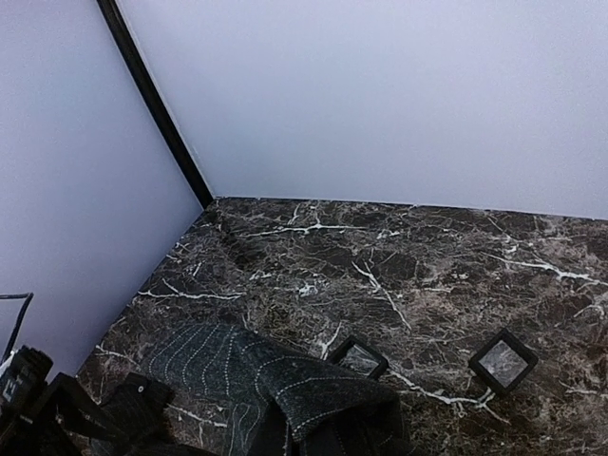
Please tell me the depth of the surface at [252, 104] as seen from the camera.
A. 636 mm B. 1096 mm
A
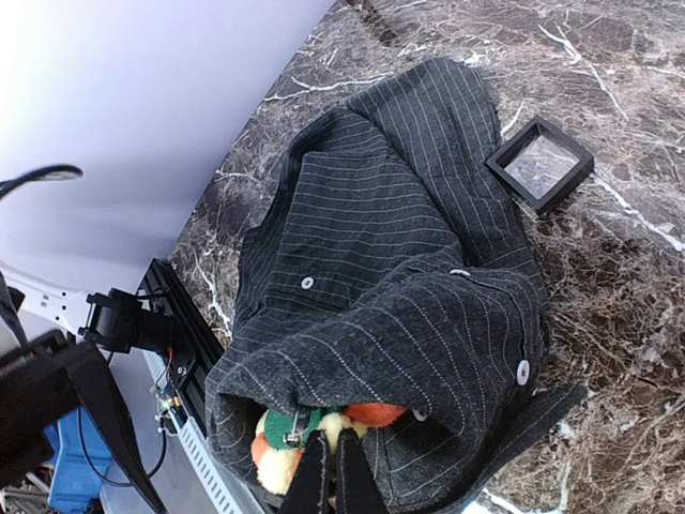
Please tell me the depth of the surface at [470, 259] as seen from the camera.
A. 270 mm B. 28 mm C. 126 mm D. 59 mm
A
